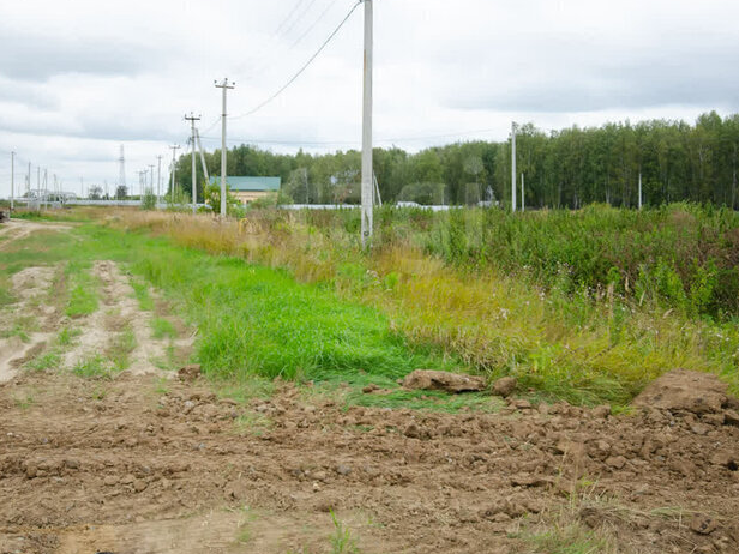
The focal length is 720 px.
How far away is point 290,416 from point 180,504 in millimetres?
1810

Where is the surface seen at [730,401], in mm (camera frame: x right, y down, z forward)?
(2906, 1000, 5859)

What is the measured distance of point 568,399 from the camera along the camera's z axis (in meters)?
6.32

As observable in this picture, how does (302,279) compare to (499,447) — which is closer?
(499,447)

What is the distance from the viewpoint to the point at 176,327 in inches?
395

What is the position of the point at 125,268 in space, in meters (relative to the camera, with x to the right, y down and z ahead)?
(-6.60, -0.25, 19.15)

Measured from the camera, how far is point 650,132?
239 ft

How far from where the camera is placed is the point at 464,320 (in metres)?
8.17

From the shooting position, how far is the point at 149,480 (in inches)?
173

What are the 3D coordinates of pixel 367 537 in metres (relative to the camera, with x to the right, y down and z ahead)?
(-0.01, 1.33, 3.67)

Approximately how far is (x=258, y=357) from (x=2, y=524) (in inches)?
152

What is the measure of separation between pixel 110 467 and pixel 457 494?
2208mm

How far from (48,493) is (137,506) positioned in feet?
1.91

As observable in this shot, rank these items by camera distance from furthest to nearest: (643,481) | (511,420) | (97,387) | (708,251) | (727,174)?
(727,174) → (708,251) → (97,387) → (511,420) → (643,481)

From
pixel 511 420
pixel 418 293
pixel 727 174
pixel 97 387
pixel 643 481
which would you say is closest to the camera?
pixel 643 481

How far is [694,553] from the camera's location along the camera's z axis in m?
3.53

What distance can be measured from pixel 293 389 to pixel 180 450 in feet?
6.08

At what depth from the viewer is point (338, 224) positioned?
18667mm

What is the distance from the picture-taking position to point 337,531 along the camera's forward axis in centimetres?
366

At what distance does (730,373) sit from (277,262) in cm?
1010

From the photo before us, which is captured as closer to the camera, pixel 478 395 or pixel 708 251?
pixel 478 395

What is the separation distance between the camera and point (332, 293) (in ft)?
36.6
